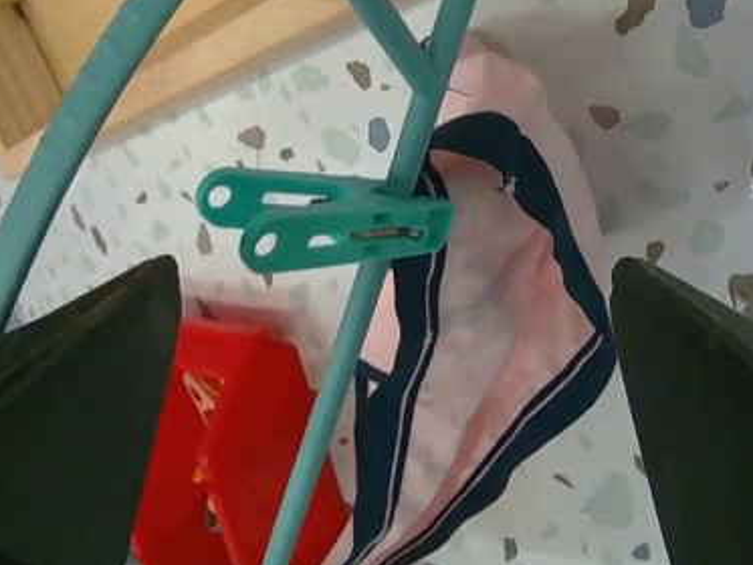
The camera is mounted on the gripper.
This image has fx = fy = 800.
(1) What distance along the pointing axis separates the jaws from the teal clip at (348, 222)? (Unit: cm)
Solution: 1.6
